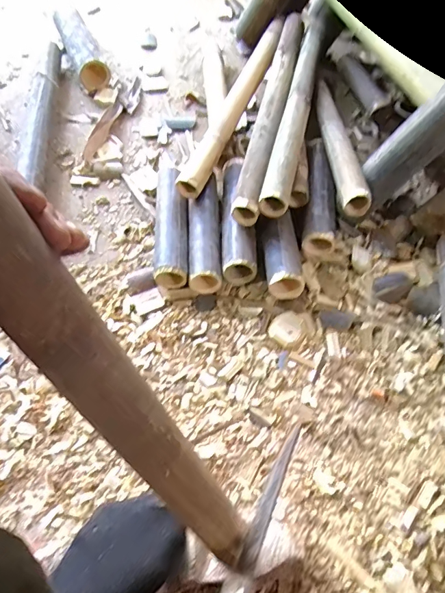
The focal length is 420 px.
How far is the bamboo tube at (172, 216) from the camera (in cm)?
76.1
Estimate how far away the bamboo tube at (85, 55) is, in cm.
102.3
